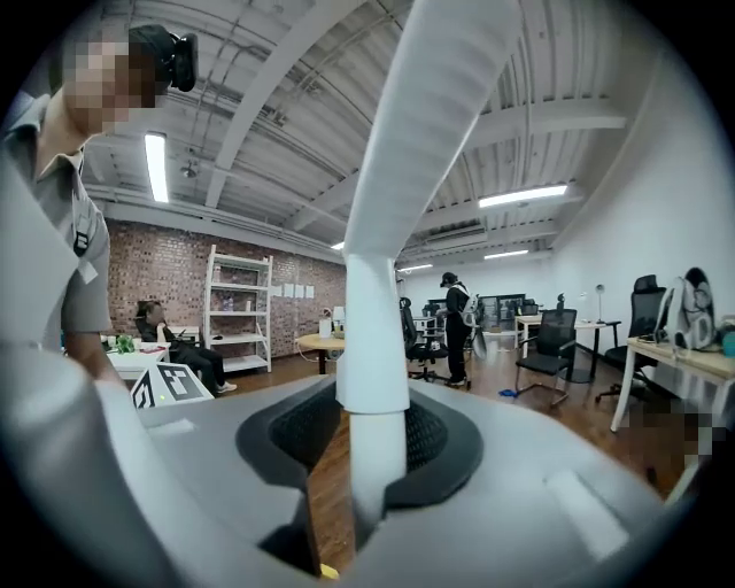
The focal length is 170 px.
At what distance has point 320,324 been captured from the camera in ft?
6.896

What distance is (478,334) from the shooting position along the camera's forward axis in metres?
1.906

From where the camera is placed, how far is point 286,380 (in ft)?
7.738

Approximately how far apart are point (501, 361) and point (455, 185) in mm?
3268

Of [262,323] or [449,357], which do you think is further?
[262,323]

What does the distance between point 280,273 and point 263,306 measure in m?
0.832

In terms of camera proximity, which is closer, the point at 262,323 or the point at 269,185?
the point at 269,185

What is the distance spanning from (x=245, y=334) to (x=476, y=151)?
4.657 m

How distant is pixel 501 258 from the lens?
14.228 feet

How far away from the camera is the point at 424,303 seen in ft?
18.167

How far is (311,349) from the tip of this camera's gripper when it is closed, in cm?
440.2

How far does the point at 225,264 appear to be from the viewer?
264.6cm

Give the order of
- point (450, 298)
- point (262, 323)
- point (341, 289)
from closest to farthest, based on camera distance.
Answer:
point (450, 298) < point (262, 323) < point (341, 289)

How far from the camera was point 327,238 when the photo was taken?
15.081ft

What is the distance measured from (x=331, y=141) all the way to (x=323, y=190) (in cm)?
99.5

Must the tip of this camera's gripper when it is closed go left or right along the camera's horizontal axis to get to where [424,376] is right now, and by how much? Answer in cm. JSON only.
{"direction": "right", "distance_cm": 88.2}

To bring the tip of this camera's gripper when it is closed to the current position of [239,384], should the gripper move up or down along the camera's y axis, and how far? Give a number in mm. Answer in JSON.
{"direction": "down", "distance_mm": 1294}

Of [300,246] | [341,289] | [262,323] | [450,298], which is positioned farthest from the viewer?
[341,289]

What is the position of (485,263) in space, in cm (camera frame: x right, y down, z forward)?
(382.2, -79.4, 464.8)

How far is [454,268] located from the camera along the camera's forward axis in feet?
17.165

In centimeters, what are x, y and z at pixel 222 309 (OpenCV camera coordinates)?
(-252.1, 36.8, 265.6)

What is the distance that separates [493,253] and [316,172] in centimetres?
521.9

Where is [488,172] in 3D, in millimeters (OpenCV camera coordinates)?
(1942, -1775, 1990)

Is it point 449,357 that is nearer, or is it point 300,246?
point 449,357

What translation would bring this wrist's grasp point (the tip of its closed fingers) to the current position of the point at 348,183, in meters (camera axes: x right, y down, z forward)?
(-0.177, -1.629, 2.231)

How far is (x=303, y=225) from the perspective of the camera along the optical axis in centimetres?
320.0

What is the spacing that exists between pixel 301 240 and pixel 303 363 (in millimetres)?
2644
